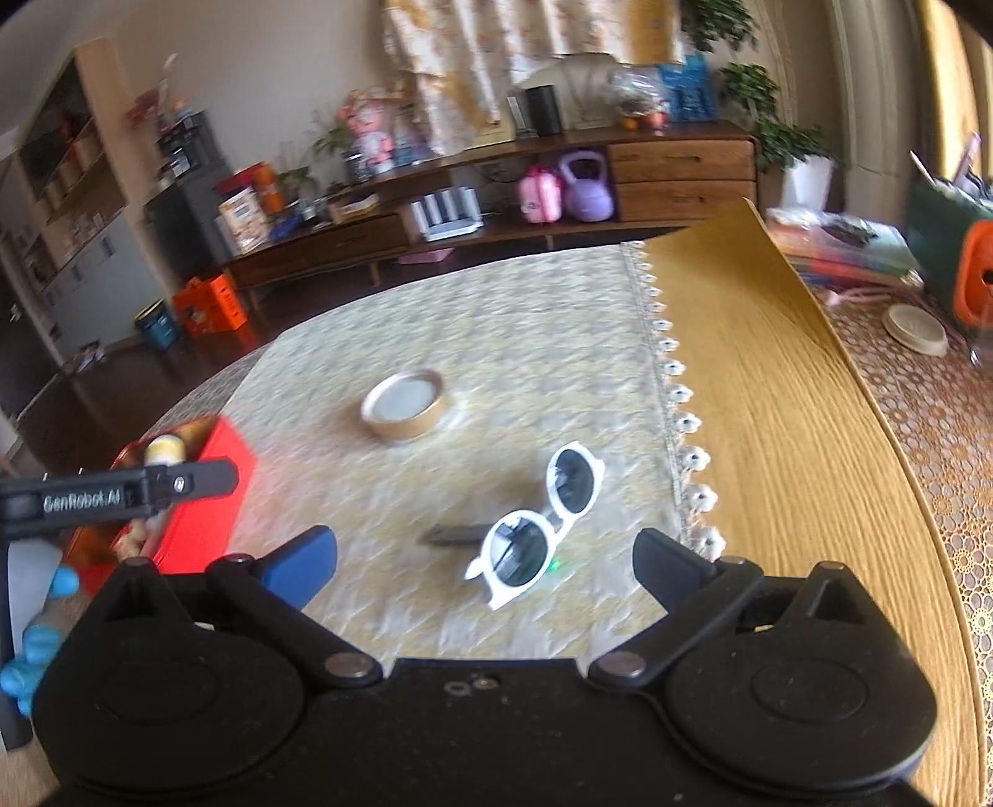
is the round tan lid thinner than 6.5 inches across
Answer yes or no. yes
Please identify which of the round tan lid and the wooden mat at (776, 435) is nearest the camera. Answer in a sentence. Weighing the round tan lid against the wooden mat for camera distance, the nearer is the wooden mat.
